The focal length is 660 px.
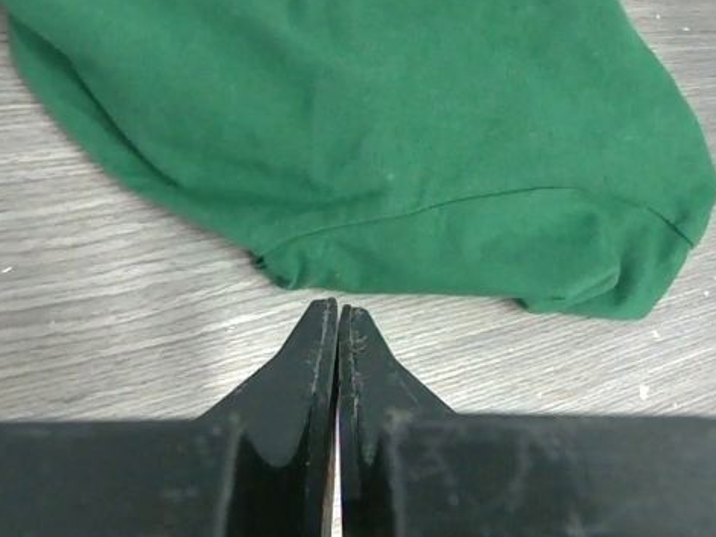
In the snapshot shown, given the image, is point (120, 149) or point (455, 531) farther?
point (120, 149)

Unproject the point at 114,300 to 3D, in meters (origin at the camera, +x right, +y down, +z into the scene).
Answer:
(-0.082, 0.011, 0.219)

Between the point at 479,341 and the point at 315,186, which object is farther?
the point at 479,341

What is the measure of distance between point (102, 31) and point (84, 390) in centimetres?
11.3

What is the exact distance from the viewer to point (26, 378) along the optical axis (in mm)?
205

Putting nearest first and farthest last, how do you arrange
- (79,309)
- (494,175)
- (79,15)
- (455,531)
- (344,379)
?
(455,531) → (344,379) → (79,15) → (79,309) → (494,175)

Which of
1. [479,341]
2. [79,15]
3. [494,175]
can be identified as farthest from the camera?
[479,341]

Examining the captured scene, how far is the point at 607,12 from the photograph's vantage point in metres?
0.248

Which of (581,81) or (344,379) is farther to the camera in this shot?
(581,81)

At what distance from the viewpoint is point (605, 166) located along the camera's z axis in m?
0.263

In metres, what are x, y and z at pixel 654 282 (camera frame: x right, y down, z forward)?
(0.137, 0.006, 0.305)

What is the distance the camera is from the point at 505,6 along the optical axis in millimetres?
236

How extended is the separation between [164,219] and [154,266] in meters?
0.017

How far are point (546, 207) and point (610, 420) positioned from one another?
0.765 ft

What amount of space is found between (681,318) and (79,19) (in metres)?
0.299

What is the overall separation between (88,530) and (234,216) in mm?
199

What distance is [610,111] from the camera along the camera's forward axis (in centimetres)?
26.3

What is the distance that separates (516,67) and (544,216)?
59 mm

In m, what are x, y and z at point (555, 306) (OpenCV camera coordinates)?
(0.085, 0.016, 0.284)

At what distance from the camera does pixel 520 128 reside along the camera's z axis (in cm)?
24.8

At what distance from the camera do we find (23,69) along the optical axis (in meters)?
0.208

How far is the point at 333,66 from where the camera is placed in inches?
8.30

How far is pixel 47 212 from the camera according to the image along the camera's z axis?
0.213 metres
